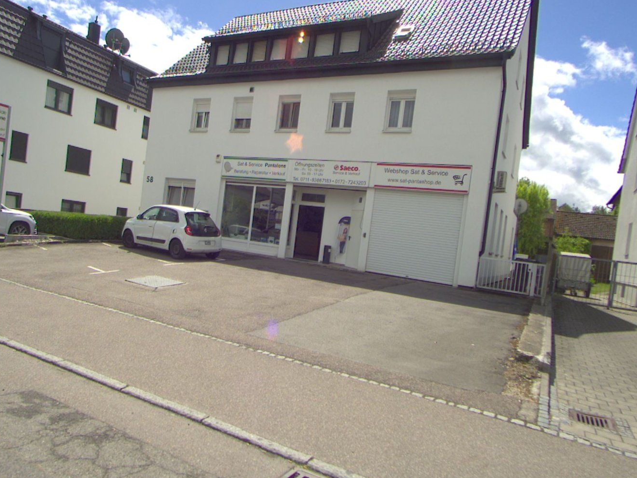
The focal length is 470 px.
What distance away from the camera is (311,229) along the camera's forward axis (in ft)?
85.3

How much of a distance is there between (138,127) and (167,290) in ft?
70.0

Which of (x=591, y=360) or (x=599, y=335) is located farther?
(x=599, y=335)

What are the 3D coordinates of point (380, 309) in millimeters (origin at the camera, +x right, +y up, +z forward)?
(1199, -1360, 9608)

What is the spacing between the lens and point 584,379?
6860mm

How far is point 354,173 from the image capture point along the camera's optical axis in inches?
655

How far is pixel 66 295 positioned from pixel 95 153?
19.7 m

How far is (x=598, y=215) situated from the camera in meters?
45.3

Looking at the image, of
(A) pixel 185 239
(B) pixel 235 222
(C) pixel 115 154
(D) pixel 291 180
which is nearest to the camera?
(A) pixel 185 239

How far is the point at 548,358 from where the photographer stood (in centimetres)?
650

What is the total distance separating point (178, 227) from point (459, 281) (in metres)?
8.73

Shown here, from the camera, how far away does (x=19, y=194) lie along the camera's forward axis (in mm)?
21367

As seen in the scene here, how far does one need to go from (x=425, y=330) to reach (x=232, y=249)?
11982mm

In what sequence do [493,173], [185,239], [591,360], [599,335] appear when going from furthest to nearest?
[493,173] → [185,239] → [599,335] → [591,360]

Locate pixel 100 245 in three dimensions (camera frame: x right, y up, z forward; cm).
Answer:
(-739, -22, 1537)

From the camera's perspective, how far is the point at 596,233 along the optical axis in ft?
140

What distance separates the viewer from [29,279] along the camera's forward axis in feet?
29.8

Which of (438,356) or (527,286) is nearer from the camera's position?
(438,356)

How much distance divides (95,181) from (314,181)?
48.4 ft

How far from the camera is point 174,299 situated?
341 inches

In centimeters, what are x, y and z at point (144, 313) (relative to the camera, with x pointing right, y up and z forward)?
(-278, -115, 733)

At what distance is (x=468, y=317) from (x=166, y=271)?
7048mm

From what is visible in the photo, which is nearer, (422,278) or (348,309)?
(348,309)
